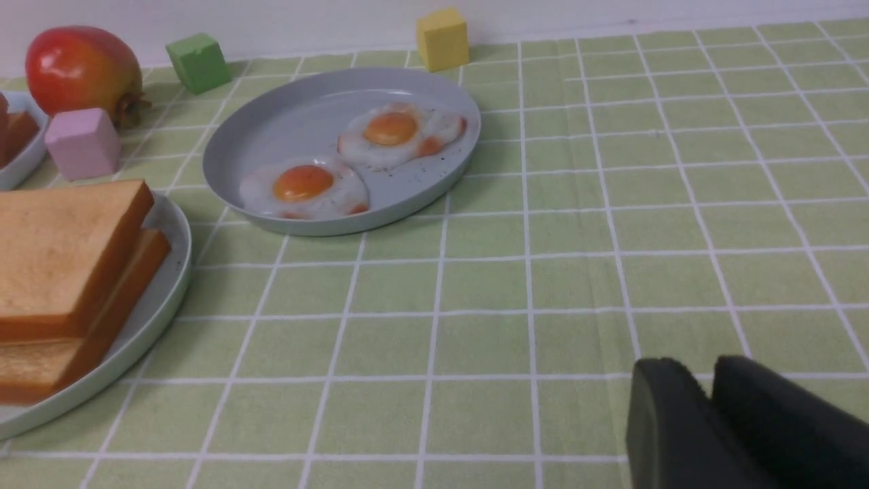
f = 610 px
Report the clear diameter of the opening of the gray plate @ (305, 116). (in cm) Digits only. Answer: 17.7
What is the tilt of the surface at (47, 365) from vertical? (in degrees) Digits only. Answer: 81
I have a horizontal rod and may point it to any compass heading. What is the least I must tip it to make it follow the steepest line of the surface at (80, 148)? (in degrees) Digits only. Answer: 88
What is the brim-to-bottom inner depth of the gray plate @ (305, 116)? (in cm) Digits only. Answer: 1.7
